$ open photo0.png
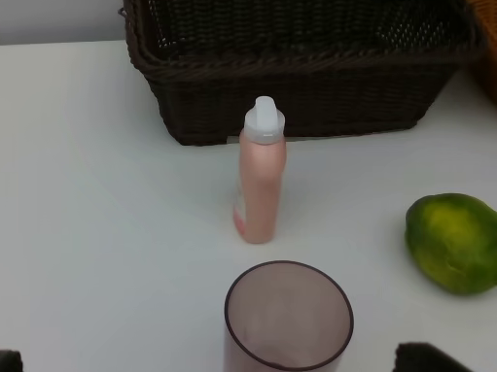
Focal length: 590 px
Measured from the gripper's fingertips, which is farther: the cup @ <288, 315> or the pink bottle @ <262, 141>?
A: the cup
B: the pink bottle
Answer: B
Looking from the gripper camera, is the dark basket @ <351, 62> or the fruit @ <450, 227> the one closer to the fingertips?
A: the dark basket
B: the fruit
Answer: B
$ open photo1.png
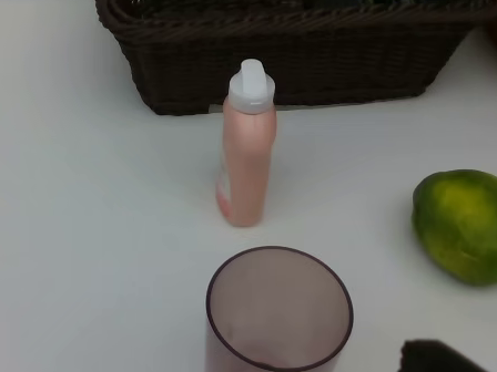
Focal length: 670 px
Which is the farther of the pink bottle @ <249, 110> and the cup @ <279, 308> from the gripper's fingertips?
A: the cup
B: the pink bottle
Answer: B
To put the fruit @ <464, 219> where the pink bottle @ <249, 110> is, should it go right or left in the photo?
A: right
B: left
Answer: B
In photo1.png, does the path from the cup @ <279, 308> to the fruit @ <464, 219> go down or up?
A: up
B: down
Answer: A
